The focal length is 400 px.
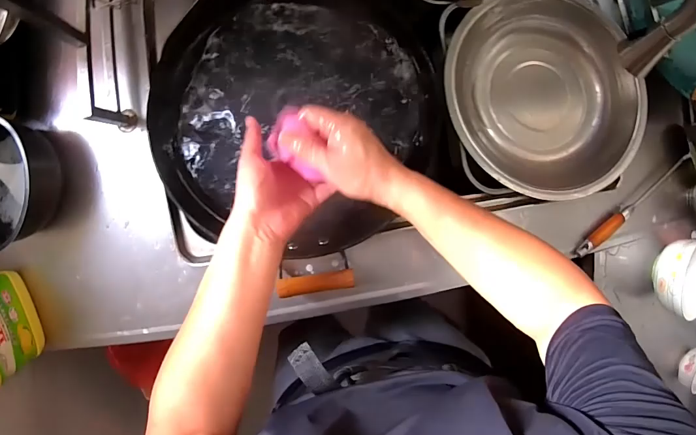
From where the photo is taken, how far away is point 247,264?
0.394m

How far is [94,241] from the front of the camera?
496 mm

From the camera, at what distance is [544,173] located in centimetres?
58.4

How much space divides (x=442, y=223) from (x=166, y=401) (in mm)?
320

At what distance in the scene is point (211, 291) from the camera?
0.373 meters

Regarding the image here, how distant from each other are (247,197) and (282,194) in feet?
0.139

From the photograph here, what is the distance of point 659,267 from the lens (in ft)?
1.906

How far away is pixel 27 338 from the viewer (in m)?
0.432

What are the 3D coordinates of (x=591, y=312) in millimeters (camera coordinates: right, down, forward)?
(225, 84, 312)

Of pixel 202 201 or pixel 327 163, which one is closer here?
pixel 327 163

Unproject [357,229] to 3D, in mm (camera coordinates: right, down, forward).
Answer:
(13, 16, 529)

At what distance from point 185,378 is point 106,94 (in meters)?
0.364

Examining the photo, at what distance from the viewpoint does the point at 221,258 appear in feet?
1.299

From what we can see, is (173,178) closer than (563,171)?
Yes

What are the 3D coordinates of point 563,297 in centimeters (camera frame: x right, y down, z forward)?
(21.1, 7.6, 34.6)

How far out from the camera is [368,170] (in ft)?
1.284

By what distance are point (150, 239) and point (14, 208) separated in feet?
0.776

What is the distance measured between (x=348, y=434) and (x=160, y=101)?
1.522 feet

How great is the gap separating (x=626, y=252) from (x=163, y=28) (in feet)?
2.868

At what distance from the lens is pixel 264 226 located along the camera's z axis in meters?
0.416
